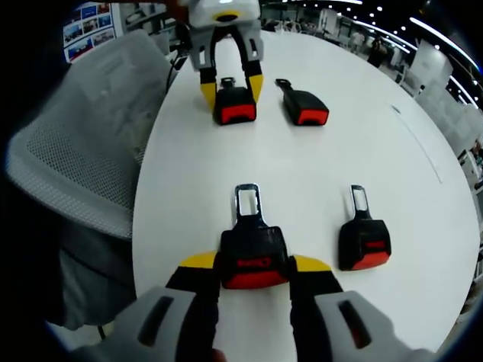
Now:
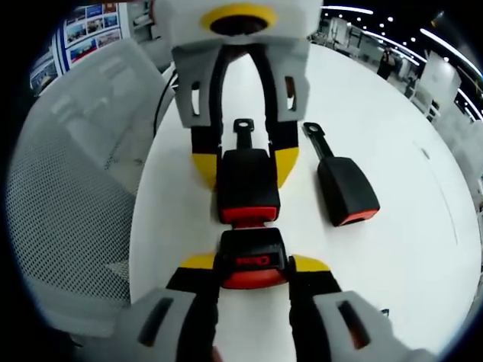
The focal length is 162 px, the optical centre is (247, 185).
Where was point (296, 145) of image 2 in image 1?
[261, 73]
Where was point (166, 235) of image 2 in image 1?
[178, 137]
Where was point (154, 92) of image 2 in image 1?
[162, 71]
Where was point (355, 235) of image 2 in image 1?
[316, 134]
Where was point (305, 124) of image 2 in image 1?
[277, 80]
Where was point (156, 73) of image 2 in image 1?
[162, 56]
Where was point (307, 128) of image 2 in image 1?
[278, 81]
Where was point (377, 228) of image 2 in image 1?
[337, 133]
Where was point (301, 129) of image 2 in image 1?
[273, 81]
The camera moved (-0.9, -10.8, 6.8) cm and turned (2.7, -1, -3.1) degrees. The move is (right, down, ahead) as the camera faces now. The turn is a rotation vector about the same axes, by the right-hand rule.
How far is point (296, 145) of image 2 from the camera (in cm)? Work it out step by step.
Same point in image 1: (261, 73)
Lens distortion: too large to triangulate
Depth ≈ 12.1 cm
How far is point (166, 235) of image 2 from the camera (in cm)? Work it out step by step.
Same point in image 1: (178, 137)
Lens distortion: too large to triangulate
Depth ≈ 13.5 cm
